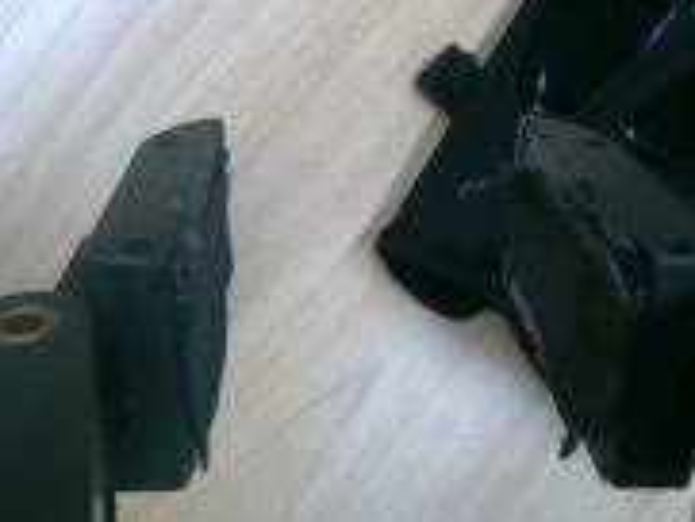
Distance of the surface at (635, 71) from the lens? [inches]

7.5 in

The surface at (627, 516) is how far from the camera? [inches]

7.5 in

how far the surface at (59, 201) from the surface at (143, 393)
[inches]

4.1 in

Measure the straight-line distance from the surface at (270, 500) to the surface at (1, 47). [inches]

4.4 in

